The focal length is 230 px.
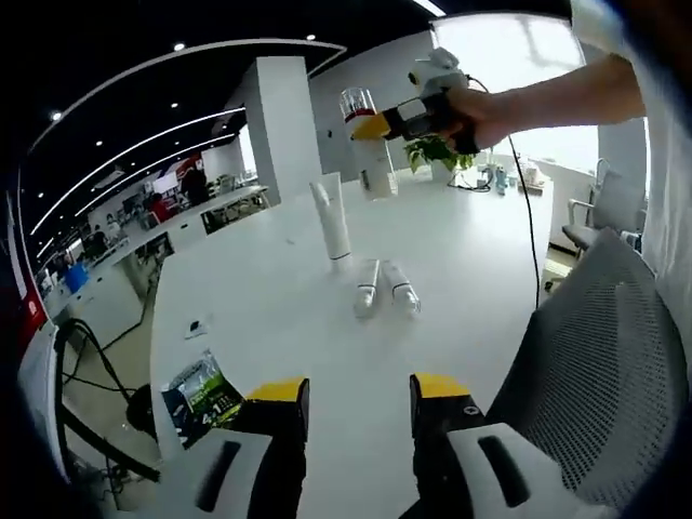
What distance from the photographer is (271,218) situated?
861 millimetres

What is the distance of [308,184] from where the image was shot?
277.1 cm

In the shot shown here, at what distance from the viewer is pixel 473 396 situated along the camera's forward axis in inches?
7.33

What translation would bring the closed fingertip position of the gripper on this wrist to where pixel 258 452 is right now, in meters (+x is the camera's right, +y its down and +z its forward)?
(-0.027, 0.004, -0.076)

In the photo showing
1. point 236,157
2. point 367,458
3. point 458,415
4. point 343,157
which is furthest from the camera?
point 236,157

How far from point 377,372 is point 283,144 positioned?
280.9 centimetres

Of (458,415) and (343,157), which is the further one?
(343,157)

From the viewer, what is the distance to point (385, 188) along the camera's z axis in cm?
28.6

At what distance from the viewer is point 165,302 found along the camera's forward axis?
0.431 m

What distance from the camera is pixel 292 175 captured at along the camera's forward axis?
2.570m

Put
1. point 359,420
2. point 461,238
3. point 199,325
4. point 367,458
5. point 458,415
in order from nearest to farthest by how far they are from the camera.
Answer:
point 458,415, point 367,458, point 359,420, point 199,325, point 461,238

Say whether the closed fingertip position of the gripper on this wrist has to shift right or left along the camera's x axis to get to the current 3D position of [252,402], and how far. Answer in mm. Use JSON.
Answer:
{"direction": "left", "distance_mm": 40}

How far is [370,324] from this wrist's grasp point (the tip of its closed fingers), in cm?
18.1

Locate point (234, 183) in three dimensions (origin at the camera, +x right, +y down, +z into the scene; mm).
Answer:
(-2161, -1577, 3407)

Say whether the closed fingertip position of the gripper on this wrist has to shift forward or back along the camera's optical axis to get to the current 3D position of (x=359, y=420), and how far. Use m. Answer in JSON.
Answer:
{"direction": "forward", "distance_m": 0.065}

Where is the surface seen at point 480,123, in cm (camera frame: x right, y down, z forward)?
(15.9, -19.1, 21.5)

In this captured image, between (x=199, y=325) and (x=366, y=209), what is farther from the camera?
(x=366, y=209)

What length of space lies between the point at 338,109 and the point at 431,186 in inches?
109.52

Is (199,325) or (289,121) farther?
(289,121)

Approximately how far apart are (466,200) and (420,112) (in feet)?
2.047

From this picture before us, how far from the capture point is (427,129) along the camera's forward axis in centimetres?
25.1

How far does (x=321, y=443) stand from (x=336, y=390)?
0.209 feet

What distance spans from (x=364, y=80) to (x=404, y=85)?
0.641 meters

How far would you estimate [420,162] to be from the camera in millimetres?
1121

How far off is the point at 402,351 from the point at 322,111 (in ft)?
12.625

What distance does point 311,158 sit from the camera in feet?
8.710

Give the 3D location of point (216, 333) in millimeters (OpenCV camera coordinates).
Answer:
(-232, 102, 320)
